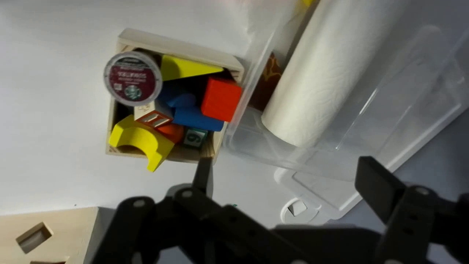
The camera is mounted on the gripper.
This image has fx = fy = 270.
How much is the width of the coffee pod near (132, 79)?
In reality, the coffee pod near (132, 79) is 0.050 m wide.
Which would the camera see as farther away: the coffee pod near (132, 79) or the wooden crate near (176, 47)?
From the camera's viewpoint, the farther of the coffee pod near (132, 79) and the wooden crate near (176, 47) is the wooden crate.
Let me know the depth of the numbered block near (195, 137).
Seen from the camera, the numbered block near (195, 137) lies at a depth of 0.351 m.
